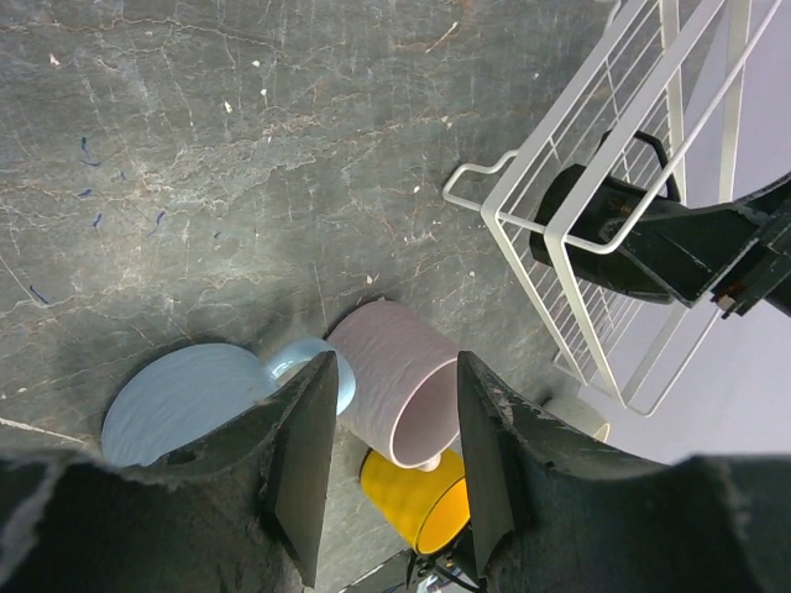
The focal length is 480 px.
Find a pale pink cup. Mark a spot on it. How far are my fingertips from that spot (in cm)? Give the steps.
Where the fingertips would meet: pixel (395, 358), depth ≈ 14.9 cm
Pale pink cup: pixel (413, 382), depth ≈ 30.7 cm
Ahead = object depth - fingertip depth = 30.7 - 14.9 = 15.8 cm
Right of the fingertips ≈ 0.9 cm
Down from the fingertips ≈ 3.6 cm
Straight-line distance = √(ahead² + right² + down²) = √(15.8² + 0.9² + 3.6²) = 16.2 cm
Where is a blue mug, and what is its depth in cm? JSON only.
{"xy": [193, 389], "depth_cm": 24.9}
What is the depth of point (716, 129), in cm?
66.4
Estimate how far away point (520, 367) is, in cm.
60.8
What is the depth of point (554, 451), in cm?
7.4
